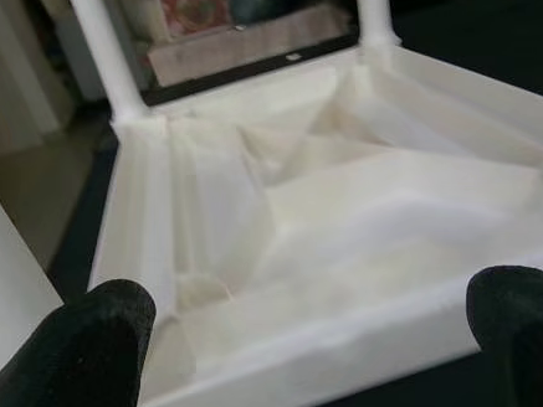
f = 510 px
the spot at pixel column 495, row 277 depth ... 0.09 m
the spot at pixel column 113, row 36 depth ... 0.58 m
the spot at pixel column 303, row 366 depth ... 0.21 m
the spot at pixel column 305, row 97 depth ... 0.61 m
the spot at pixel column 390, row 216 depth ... 0.35 m
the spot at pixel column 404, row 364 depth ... 0.21 m
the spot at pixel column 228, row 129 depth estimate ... 0.52 m
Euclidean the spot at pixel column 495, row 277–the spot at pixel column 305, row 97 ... 0.53 m
